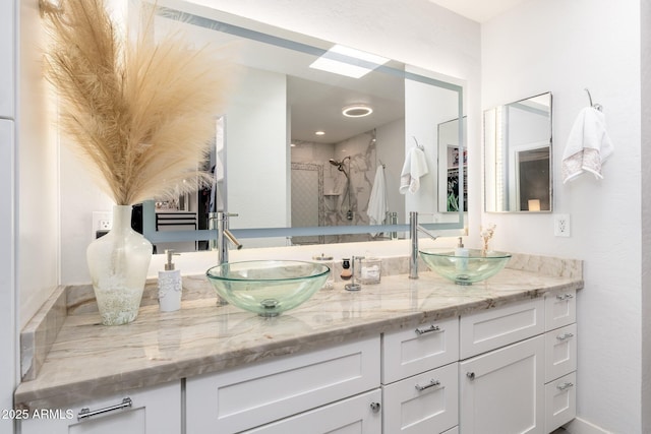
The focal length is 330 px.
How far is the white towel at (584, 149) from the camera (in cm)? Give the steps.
Endpoints: (593, 106), (566, 182)
Real size ≈ 36.1 cm
Size in pixels = √((593 - 566)² + (182 - 106)²) = 81 px
Depth = focal length · real size / size in pixels = 330 · 36.1 / 81 = 147.1 cm
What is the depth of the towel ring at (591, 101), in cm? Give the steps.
Endpoints: (583, 89), (602, 111)
Real size ≈ 13.4 cm
Size in pixels = √((602 - 583)² + (111 - 89)²) = 29 px
Depth = focal length · real size / size in pixels = 330 · 13.4 / 29 = 152.5 cm
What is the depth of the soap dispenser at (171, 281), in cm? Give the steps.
Endpoints: (170, 250), (169, 311)
Real size ≈ 20.6 cm
Size in pixels = √((170 - 169)² + (311 - 250)²) = 61 px
Depth = focal length · real size / size in pixels = 330 · 20.6 / 61 = 111.4 cm
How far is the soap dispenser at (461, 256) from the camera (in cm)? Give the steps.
Endpoints: (461, 236), (461, 271)
Real size ≈ 18.4 cm
Size in pixels = 271 - 236 = 35 px
Depth = focal length · real size / size in pixels = 330 · 18.4 / 35 = 173.5 cm
